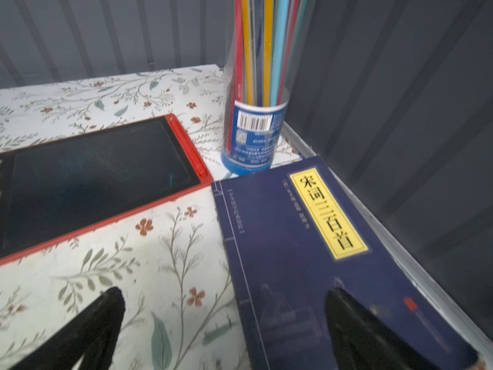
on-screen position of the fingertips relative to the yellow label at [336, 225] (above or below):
Below.
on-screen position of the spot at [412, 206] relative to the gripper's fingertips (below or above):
Above.
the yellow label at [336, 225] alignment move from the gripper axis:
3.9 inches right; 1.2 inches down.
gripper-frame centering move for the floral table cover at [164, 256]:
2.2 inches left; 1.8 inches down.
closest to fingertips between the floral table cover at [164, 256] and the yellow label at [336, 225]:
The floral table cover.
